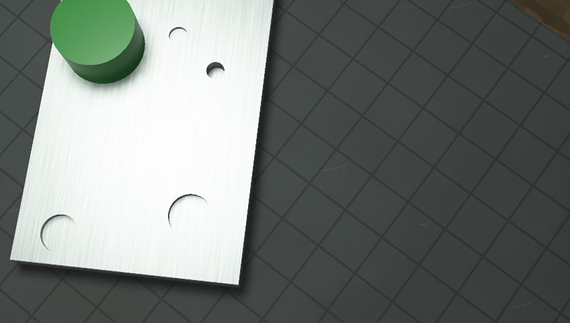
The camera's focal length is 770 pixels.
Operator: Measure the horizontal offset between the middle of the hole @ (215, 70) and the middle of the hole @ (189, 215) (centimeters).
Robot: 10.0 cm
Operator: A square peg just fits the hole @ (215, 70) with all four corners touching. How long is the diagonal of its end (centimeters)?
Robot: 1.2 cm
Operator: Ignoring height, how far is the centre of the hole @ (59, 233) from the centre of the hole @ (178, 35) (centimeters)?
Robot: 15.4 cm
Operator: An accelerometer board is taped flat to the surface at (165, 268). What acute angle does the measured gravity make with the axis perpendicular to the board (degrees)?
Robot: 0 degrees
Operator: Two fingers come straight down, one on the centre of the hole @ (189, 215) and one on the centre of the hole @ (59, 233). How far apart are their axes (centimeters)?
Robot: 8.4 cm
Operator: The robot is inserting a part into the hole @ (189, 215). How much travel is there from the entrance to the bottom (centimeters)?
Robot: 0.5 cm
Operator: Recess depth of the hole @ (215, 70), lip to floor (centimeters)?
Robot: 1.1 cm
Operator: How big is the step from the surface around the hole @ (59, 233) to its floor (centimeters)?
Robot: 0.4 cm
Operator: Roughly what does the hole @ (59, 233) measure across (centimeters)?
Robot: 2.5 cm
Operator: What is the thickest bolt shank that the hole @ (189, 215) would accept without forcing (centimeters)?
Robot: 2.8 cm
